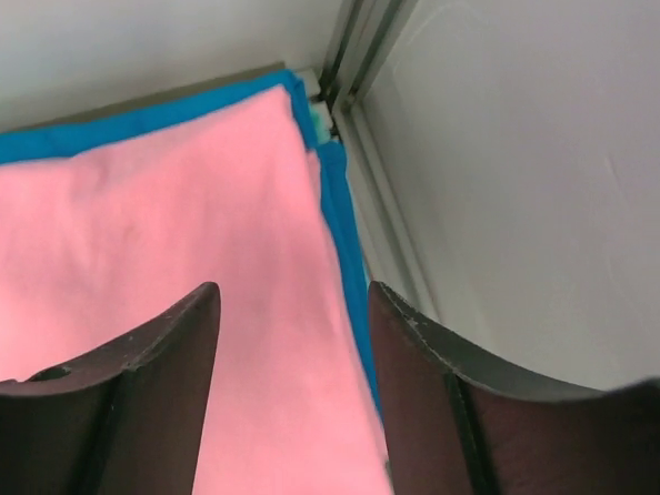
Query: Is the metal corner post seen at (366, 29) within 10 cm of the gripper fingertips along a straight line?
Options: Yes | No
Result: No
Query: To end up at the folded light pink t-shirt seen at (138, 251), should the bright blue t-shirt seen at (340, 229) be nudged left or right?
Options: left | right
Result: left
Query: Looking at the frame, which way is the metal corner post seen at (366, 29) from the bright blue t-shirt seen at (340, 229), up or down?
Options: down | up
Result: up
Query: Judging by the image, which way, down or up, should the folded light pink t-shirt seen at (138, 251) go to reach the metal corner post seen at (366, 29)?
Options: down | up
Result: up
